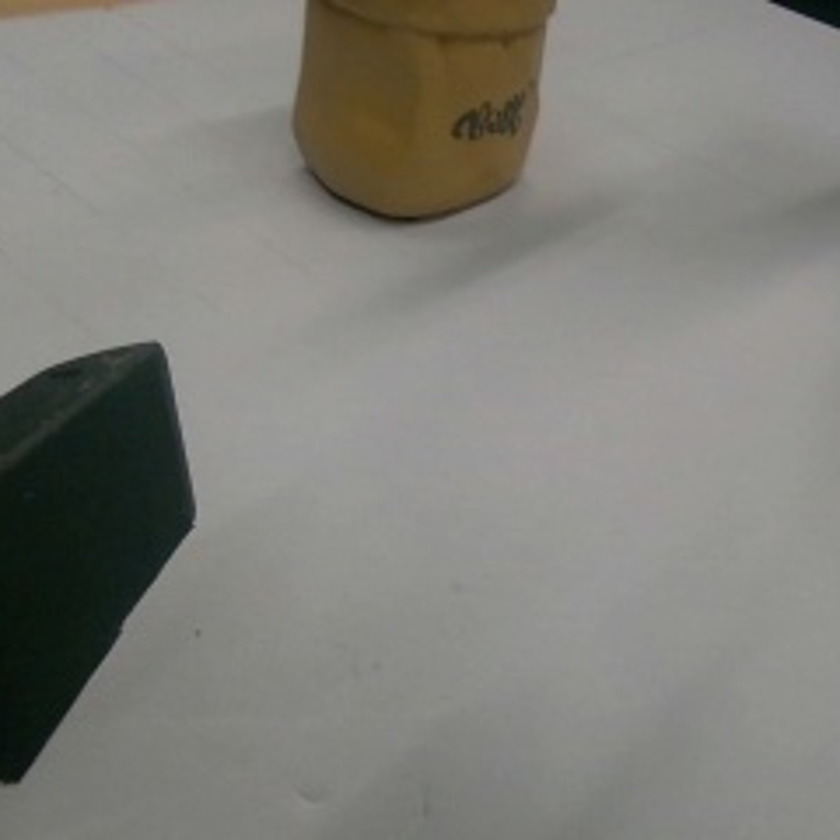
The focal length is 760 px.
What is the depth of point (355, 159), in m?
0.24
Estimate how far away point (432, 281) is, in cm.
23.2
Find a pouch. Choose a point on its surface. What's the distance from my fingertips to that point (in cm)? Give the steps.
Where the fingertips would meet: at (559, 388), depth: about 10.8 cm
Pouch: at (421, 92), depth: about 22.3 cm
Forward = object depth - fingertip depth = 22.3 - 10.8 = 11.5 cm
Right of the fingertips: about -3.5 cm
Down from the fingertips: about -9.2 cm
Distance = sqrt(forward^2 + right^2 + down^2) = sqrt(11.5^2 + (-3.5)^2 + (-9.2)^2) = 15.1 cm
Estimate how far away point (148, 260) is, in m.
0.22
